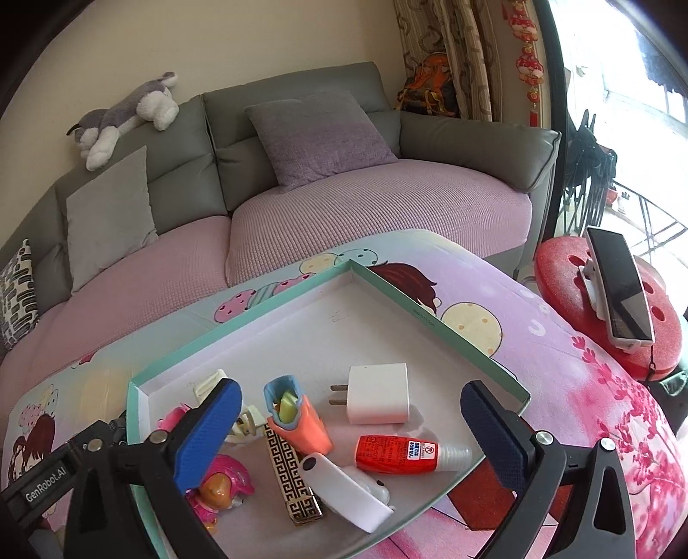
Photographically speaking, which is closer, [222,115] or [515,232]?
[515,232]

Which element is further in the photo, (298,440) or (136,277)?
(136,277)

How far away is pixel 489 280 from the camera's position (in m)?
0.276

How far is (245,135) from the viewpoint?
772 millimetres

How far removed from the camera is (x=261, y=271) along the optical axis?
0.434m

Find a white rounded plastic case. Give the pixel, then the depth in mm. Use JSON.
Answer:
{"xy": [344, 490], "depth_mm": 110}

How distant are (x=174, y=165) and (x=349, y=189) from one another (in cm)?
68.7

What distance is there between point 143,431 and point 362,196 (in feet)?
1.851

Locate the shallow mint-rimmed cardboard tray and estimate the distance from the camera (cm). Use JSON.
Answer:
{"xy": [351, 315], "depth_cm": 26.9}

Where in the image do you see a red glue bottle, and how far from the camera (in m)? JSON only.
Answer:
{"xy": [394, 454], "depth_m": 0.143}

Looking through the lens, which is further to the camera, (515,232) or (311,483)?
(515,232)

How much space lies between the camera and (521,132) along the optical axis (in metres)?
0.554

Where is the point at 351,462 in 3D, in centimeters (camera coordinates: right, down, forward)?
(0.2, 10.9, 15.9)

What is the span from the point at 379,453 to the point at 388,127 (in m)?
1.121

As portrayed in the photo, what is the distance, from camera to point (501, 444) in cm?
6.8

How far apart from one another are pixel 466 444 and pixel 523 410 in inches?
1.82

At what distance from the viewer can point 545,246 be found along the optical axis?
32.7 cm

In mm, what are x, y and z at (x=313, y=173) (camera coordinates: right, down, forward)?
(-104, -381, 707)

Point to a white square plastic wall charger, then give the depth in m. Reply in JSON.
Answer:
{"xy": [379, 394], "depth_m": 0.170}

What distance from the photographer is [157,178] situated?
0.695 meters

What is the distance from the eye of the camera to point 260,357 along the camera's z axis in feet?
0.803
